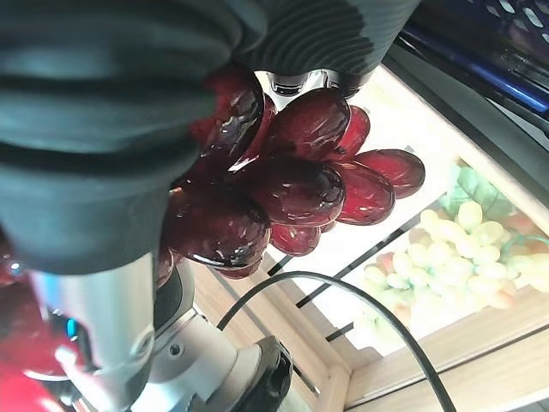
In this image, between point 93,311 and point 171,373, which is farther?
point 171,373

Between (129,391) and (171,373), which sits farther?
(171,373)

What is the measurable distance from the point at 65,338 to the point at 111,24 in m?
0.07

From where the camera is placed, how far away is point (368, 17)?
7.2cm

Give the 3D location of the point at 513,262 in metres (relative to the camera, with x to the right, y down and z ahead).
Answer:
(0.253, 0.045, 0.270)

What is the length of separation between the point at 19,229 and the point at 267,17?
7.0 cm

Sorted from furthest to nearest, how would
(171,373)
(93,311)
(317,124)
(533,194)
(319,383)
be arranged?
(319,383)
(533,194)
(171,373)
(317,124)
(93,311)

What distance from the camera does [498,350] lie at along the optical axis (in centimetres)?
27.4

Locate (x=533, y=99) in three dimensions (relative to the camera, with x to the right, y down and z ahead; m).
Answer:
(0.224, -0.096, 0.220)

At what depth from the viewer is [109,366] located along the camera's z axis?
8.3cm

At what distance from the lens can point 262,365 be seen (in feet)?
0.50

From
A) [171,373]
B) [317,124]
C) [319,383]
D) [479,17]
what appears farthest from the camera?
[319,383]

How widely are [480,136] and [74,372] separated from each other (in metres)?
0.29

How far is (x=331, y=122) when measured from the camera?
9.2 centimetres

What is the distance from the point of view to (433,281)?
0.32m

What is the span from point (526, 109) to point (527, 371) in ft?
0.75

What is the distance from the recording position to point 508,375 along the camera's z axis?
9.82 inches

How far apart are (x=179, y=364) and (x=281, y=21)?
158mm

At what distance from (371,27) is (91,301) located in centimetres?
10.4

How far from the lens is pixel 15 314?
0.252ft

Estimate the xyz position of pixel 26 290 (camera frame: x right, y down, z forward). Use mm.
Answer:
(-64, 20, 75)

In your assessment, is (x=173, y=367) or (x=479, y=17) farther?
(x=479, y=17)

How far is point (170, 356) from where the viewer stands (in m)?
0.15
